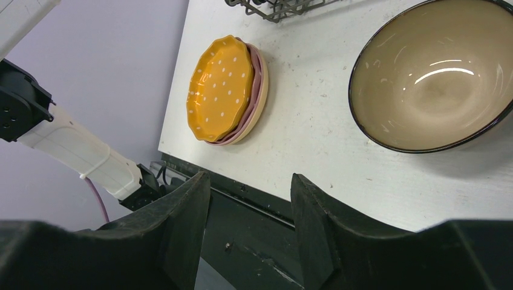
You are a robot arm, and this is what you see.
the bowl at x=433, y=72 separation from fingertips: 22.2 cm
